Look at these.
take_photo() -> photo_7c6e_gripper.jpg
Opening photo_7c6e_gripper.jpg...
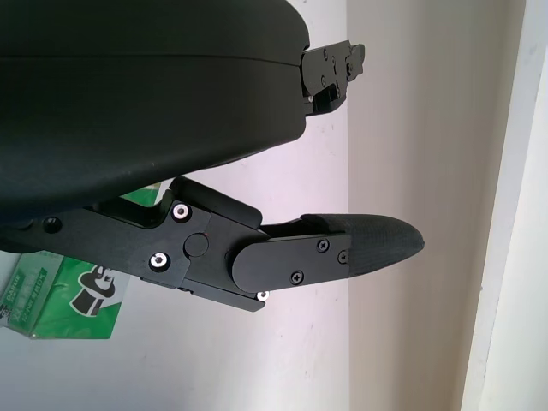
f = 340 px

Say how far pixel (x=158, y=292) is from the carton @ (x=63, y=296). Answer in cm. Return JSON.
{"result_cm": 5.8}
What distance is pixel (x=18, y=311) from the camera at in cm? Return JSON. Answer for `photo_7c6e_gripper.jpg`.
{"result_cm": 9.8}
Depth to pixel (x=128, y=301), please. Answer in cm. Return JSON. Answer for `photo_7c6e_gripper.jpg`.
{"result_cm": 14.4}
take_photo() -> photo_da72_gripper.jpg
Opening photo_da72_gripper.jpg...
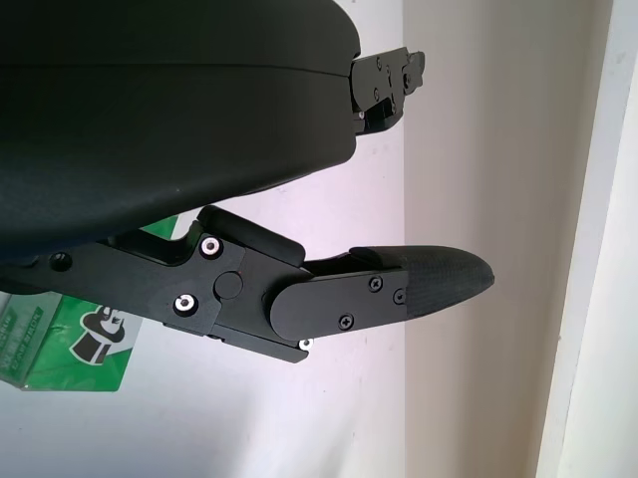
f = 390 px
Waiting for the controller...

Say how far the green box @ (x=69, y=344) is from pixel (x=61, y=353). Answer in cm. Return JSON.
{"result_cm": 0.3}
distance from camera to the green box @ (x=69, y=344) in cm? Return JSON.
{"result_cm": 10.0}
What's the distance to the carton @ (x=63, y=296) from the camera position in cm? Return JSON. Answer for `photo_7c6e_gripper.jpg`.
{"result_cm": 10.1}
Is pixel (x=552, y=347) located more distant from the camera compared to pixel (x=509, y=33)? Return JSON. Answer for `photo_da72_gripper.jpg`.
{"result": true}
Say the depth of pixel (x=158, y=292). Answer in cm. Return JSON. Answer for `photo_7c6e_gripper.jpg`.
{"result_cm": 15.6}
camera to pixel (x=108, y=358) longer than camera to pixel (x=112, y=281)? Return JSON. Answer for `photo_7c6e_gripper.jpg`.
{"result": true}
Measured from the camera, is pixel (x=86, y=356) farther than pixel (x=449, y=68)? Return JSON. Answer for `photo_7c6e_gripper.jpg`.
{"result": false}
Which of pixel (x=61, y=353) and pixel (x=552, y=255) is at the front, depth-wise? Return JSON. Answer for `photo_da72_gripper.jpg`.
{"result": "pixel (x=61, y=353)"}
